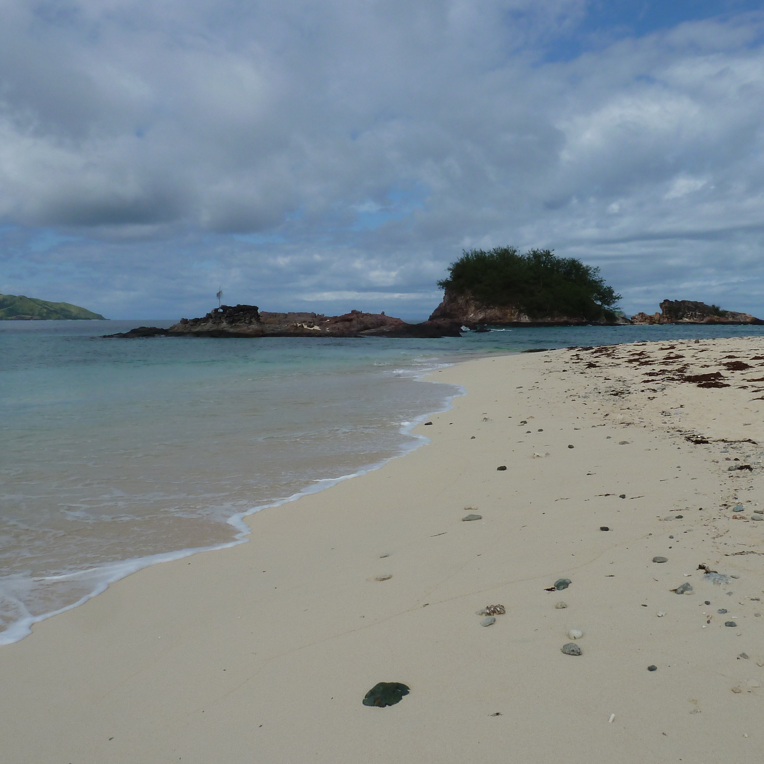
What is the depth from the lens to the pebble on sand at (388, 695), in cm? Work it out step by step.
Opposite edges: (365, 694), (408, 694)
Physical size across the line of sight ≈ 18.6 cm
Size in the image = 408 - 365 = 43 px
Focal length ≈ 580 px
Distance = focal length * physical size / size in the image = 580 * 18.6 / 43 = 250.9 cm
